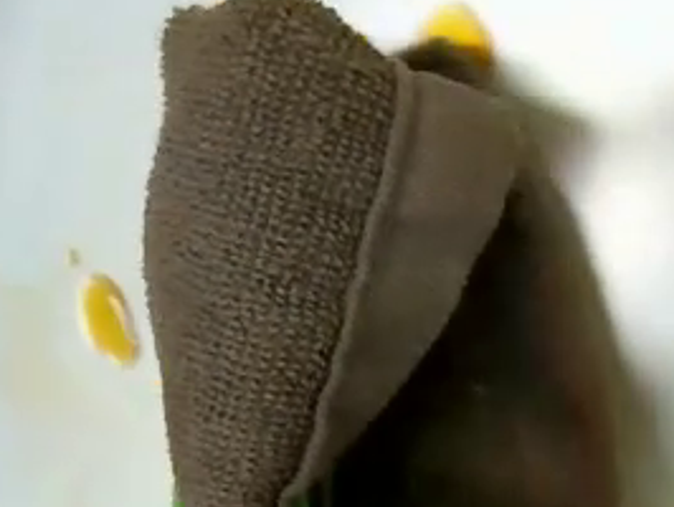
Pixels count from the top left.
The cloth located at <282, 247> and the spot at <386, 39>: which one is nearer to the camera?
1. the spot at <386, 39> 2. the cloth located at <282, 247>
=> 2
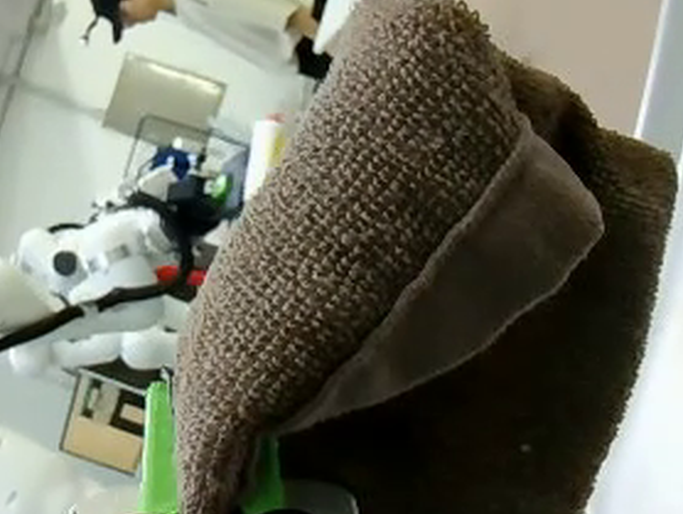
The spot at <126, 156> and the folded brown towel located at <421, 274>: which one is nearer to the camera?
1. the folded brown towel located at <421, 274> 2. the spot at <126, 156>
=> 1
